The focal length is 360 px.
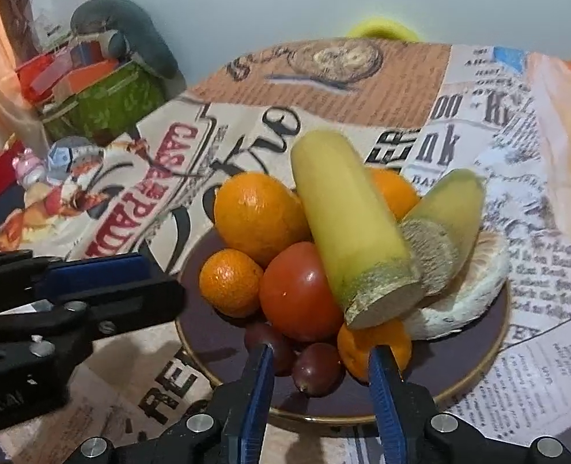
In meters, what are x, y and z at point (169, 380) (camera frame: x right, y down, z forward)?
(-0.068, 0.083, 0.184)

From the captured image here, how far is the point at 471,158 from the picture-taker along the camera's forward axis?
0.272 metres

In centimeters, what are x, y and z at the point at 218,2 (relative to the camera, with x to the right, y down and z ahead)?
(-27.9, -89.7, 116.6)

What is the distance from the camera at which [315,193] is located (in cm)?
16.2

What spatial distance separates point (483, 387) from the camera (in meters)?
0.139

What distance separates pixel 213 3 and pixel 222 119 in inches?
43.08

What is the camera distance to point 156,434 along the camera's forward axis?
0.158 meters

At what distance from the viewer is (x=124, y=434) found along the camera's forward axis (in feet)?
0.529

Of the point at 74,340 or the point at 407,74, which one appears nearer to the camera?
the point at 74,340

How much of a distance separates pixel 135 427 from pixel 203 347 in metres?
0.067

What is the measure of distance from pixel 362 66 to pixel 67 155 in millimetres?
569

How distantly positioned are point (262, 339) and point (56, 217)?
0.921 feet

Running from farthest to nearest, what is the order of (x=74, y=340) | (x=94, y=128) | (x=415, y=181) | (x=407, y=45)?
1. (x=94, y=128)
2. (x=407, y=45)
3. (x=415, y=181)
4. (x=74, y=340)

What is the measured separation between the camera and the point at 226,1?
115.4cm

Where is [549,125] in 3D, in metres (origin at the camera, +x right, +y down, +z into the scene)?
(0.245, -0.110, 0.259)

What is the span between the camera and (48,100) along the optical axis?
1222 millimetres

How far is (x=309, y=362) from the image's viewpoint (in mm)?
148

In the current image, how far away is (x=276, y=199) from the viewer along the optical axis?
0.643 feet

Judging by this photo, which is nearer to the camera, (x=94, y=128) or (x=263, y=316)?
(x=263, y=316)

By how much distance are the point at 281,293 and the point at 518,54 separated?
0.442 metres

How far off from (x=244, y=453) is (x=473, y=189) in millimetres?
185

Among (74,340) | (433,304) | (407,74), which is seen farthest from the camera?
(407,74)

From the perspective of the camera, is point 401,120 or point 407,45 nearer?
point 401,120
